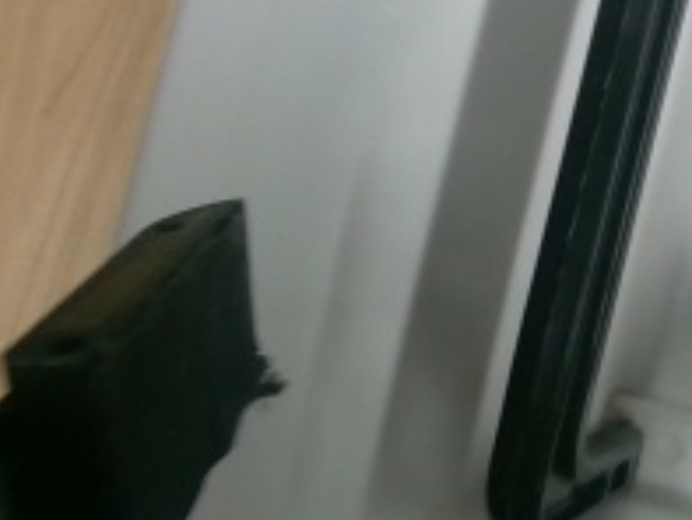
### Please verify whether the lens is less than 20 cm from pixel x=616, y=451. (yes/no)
Yes.

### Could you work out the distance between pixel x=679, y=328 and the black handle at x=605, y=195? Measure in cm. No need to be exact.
5

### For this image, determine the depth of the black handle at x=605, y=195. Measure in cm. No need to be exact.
8

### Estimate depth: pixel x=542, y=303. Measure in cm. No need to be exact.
8

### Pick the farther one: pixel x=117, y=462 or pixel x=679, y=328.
pixel x=679, y=328

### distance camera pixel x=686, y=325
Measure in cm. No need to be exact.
11

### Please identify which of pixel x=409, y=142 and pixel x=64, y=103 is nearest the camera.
pixel x=409, y=142

